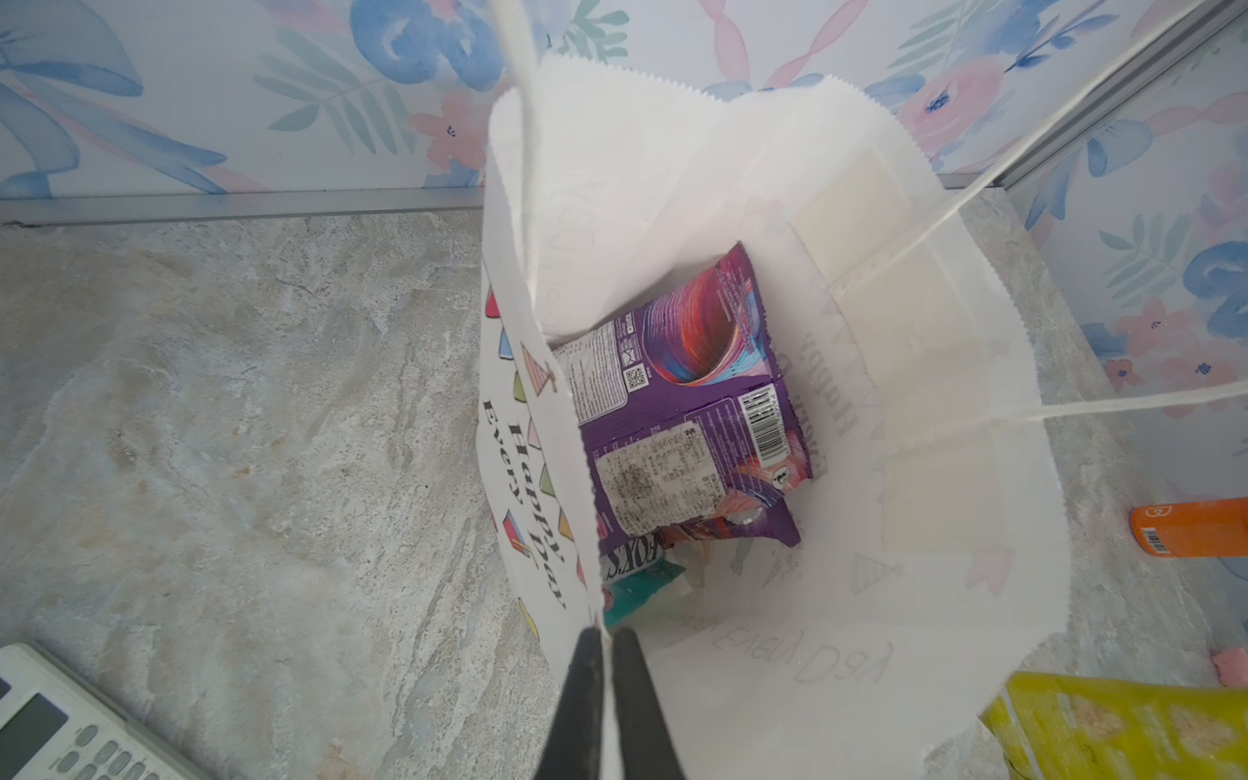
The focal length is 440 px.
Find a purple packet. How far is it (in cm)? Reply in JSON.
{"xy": [691, 431], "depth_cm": 22.2}
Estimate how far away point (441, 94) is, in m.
0.354
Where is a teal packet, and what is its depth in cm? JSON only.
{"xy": [626, 594], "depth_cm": 25.6}
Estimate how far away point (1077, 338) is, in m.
0.581
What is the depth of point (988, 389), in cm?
16.1
